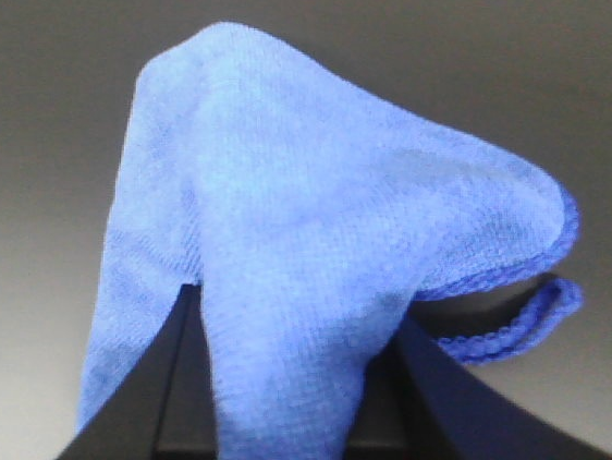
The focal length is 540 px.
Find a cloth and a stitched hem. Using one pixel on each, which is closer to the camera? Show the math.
Cloth: pixel (303, 265), depth ≈ 10.4 cm
Stitched hem: pixel (521, 318), depth ≈ 12.6 cm
Compare the depths: 10.4 < 12.6
Closer: cloth
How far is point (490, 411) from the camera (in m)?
0.07
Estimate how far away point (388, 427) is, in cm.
8.4
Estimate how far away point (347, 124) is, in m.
0.14
